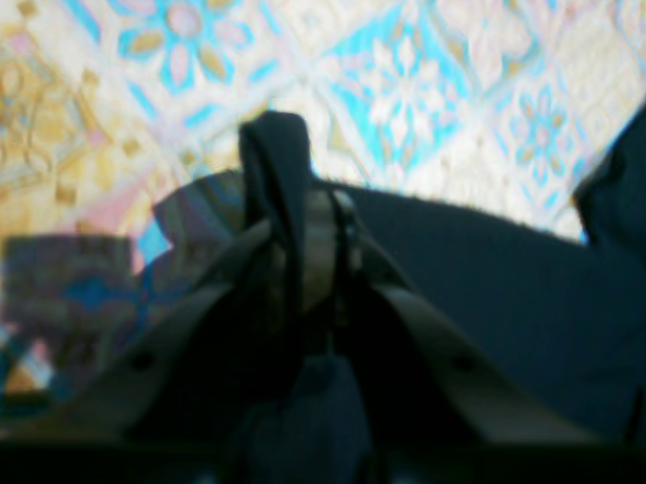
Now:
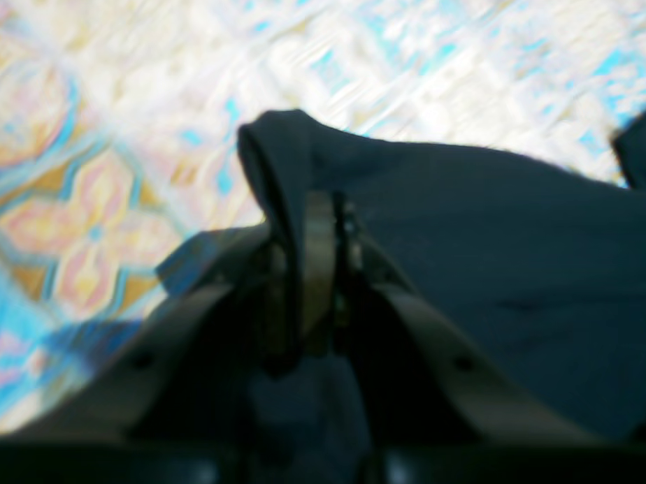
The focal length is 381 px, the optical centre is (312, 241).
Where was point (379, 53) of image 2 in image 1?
[361, 146]
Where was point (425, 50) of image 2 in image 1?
[418, 137]
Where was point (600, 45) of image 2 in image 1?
[616, 108]
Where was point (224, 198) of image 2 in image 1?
hidden
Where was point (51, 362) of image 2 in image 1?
out of view
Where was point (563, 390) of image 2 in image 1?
out of view
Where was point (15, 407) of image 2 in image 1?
out of view
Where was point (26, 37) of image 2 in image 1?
out of view
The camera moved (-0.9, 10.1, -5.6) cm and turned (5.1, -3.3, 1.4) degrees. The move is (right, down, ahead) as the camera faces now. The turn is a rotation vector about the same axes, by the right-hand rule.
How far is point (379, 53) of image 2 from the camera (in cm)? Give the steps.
In image 1: (361, 146)
Lens distortion: small
Without the rotation = (361, 146) rotated by (-5.1, 3.3, -1.4) degrees = (380, 179)
Disparity in y = 179 - 53 = 126 px
Pixels from centre = 179 - 241 = -62 px
Depth = (focal length × move down - pixels from centre × move ahead) / disparity = (381 × 10.1 - (-62) × (-5.6)) / 126 = (3848.1 - 347.2) / 126 = 3500.9 / 126 = 27.8 cm
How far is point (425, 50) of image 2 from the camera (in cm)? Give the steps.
In image 1: (418, 137)
Lens distortion: small
Without the rotation = (418, 137) rotated by (-5.1, 3.3, -1.4) degrees = (437, 168)
Disparity in y = 168 - 50 = 118 px
Pixels from centre = 168 - 241 = -73 px
Depth = (focal length × move down - pixels from centre × move ahead) / disparity = (381 × 10.1 - (-73) × (-5.6)) / 118 = (3848.1 - 408.8) / 118 = 3439.3 / 118 = 29.1 cm
